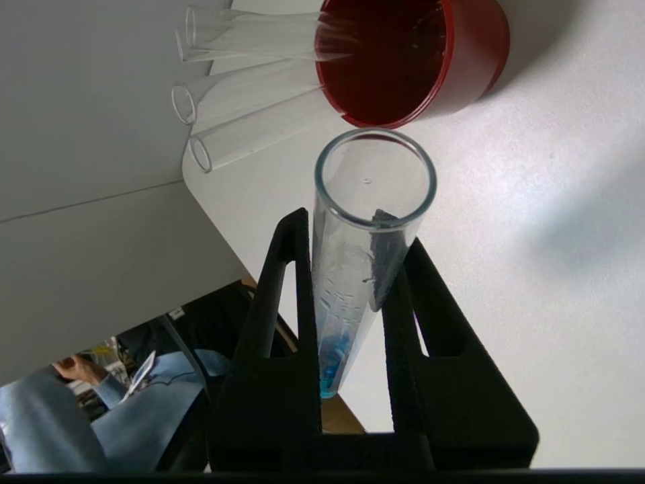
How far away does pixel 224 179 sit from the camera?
0.492m

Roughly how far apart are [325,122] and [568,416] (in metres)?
0.285

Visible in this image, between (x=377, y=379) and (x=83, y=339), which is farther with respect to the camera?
(x=83, y=339)

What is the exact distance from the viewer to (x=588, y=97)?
0.240m

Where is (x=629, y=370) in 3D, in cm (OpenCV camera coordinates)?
(18.4, 7.7, 26.5)

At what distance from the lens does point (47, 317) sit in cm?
62.1

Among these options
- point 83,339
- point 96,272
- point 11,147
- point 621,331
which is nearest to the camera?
point 621,331

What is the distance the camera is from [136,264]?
0.677 meters

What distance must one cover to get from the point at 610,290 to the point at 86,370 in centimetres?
140.5

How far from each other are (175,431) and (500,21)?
3.398 ft

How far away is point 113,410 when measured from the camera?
1.050 metres

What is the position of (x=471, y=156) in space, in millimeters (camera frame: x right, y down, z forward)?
(100, -58, 293)

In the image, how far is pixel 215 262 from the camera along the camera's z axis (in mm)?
883

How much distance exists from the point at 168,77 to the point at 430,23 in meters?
0.272

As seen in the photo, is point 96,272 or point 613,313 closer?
point 613,313

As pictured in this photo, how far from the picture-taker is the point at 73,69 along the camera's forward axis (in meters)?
0.352

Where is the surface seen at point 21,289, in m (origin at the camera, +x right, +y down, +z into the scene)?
(-0.383, 0.060, 0.533)

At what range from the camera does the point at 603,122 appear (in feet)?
0.786

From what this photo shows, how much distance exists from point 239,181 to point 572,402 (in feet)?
1.178

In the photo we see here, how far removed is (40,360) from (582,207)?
0.794 meters

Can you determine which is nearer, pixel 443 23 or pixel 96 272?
pixel 443 23

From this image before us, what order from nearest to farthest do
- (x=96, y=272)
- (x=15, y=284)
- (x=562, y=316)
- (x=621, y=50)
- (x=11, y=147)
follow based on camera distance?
1. (x=621, y=50)
2. (x=562, y=316)
3. (x=11, y=147)
4. (x=15, y=284)
5. (x=96, y=272)

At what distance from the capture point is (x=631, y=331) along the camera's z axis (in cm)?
25.9
